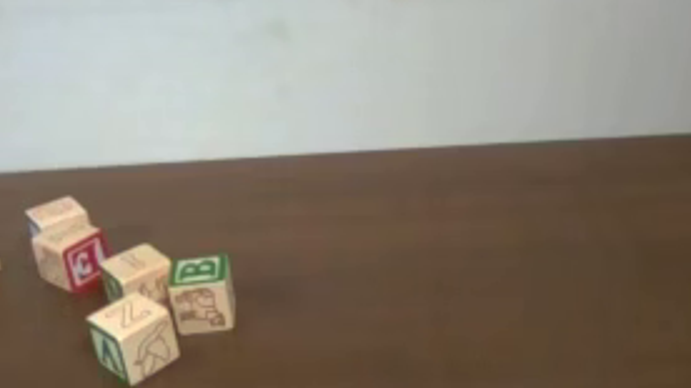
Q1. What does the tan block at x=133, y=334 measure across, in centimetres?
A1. About 4 centimetres

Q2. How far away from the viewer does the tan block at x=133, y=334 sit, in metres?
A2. About 0.39 metres

